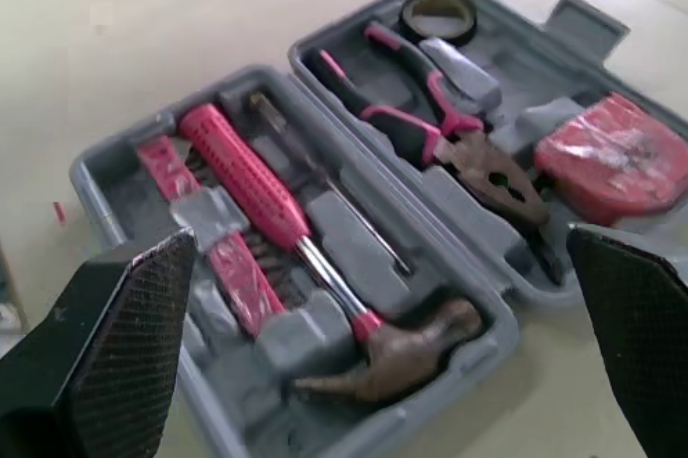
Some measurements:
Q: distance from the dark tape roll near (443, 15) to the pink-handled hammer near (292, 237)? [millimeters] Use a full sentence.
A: From the dark tape roll near (443, 15) to the pink-handled hammer near (292, 237) it is 171 mm.
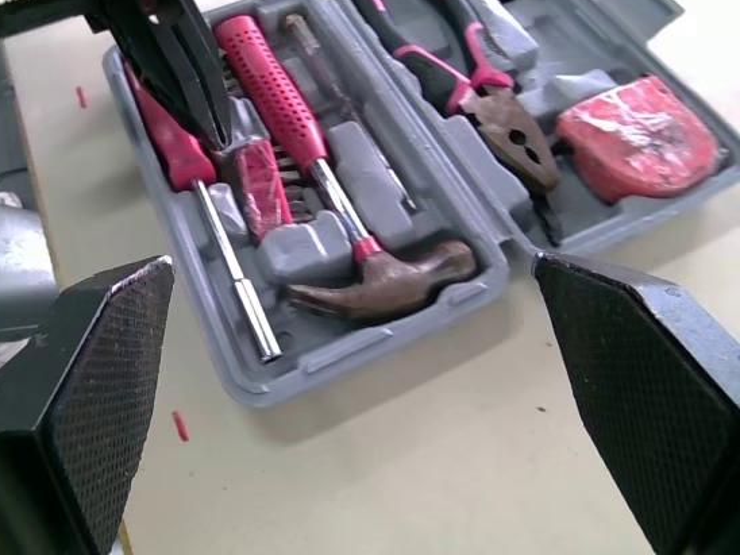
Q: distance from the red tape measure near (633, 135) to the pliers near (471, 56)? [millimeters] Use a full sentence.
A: From the red tape measure near (633, 135) to the pliers near (471, 56) it is 84 mm.
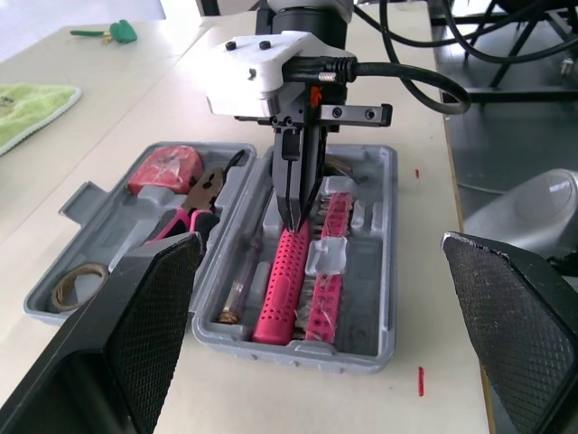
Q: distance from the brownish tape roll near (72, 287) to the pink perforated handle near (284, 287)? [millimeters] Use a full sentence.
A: From the brownish tape roll near (72, 287) to the pink perforated handle near (284, 287) it is 158 mm.
